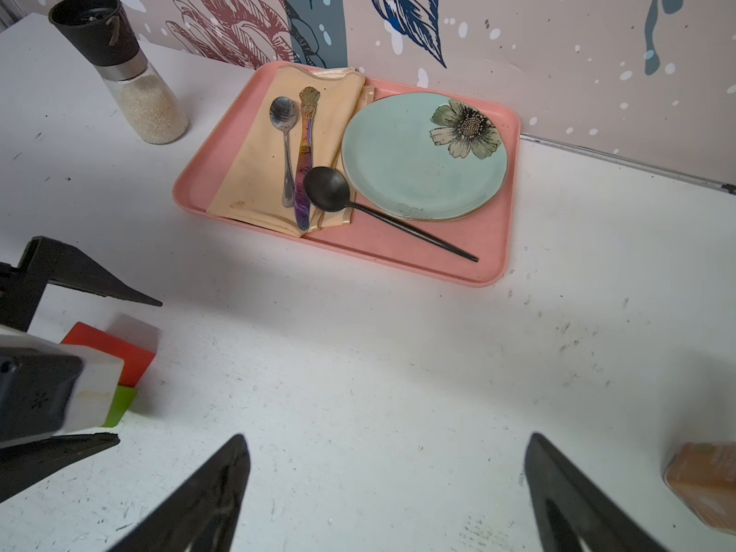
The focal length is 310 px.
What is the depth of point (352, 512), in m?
0.237
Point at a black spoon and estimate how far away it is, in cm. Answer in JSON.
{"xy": [327, 190], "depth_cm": 35.0}
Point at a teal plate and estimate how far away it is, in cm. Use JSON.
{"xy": [416, 140], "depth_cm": 39.8}
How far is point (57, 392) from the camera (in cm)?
12.6
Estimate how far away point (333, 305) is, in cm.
31.0
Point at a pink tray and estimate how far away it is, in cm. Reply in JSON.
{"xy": [478, 232], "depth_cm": 34.7}
